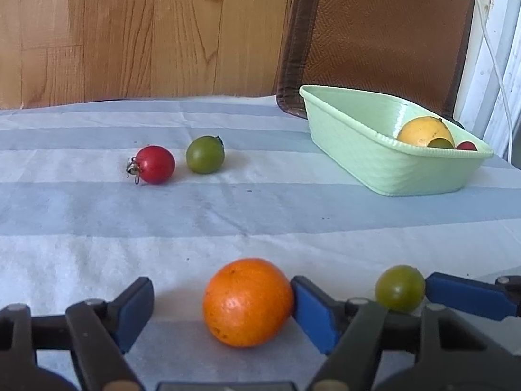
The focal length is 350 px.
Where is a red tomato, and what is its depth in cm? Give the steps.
Position in the image: (154, 164)
Endpoints: (128, 162), (174, 167)
Apparent size = √((174 − 128)² + (167 − 162)²) = 46 px
Actual size ≈ 3.3 cm
Depth = focal length × actual size / apparent size = 350 × 3.3 / 46 = 25.1 cm
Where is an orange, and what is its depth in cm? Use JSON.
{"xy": [247, 301], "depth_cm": 13.1}
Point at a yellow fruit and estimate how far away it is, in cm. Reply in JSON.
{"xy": [425, 130], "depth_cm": 29.2}
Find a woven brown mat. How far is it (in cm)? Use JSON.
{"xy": [382, 8], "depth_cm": 43.8}
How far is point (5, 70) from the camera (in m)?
0.383
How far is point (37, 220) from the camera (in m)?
0.202
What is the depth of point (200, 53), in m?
0.448
